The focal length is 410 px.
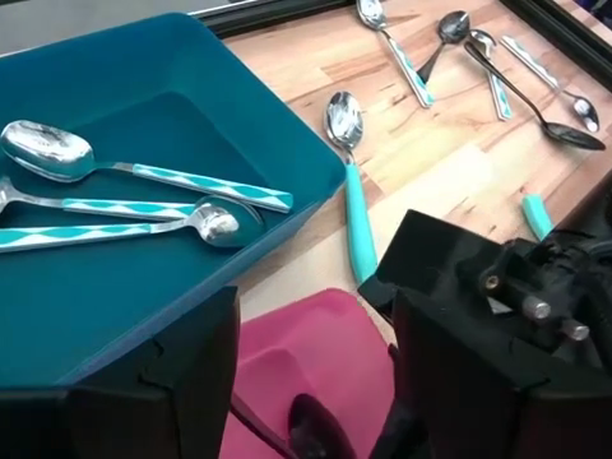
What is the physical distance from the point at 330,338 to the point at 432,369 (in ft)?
0.678

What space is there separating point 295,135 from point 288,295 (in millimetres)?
121

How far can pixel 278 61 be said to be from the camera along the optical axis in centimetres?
42.0

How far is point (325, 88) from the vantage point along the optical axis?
0.424 meters

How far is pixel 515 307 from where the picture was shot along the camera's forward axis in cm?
14.8

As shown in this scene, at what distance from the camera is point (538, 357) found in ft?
0.226

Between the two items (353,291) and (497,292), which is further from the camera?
(353,291)

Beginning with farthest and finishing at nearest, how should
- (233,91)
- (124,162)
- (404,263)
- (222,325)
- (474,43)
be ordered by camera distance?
(474,43) → (233,91) → (124,162) → (404,263) → (222,325)

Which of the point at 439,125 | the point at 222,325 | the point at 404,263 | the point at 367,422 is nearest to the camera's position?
the point at 222,325

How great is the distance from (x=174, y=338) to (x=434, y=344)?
2.00 inches

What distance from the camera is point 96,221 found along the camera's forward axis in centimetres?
27.2

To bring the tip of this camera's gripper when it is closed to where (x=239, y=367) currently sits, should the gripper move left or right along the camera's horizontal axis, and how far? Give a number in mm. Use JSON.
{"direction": "left", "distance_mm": 45}

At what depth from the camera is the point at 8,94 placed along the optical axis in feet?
0.816

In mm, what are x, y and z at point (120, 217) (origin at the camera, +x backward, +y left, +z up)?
(-276, 127, 8)

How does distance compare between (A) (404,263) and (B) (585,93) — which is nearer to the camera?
(A) (404,263)

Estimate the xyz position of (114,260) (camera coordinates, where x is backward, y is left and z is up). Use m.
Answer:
(-0.265, 0.127, -0.021)

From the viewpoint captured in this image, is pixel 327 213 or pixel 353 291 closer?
pixel 353 291

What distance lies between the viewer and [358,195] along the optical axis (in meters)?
0.348

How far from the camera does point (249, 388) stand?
0.253m

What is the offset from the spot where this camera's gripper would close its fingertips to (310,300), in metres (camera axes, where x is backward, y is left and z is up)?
(-0.185, 0.000, -0.030)

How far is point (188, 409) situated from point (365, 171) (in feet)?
1.105

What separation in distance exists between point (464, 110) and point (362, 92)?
5.07 inches

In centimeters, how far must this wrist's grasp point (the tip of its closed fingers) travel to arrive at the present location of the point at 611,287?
12.8

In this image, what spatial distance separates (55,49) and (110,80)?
0.049 metres

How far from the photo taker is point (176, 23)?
302 mm

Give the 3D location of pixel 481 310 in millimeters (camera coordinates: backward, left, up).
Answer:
(-147, -61, -28)

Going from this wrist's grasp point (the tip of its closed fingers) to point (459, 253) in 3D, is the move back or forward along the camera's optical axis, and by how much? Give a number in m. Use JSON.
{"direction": "forward", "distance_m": 0.043}
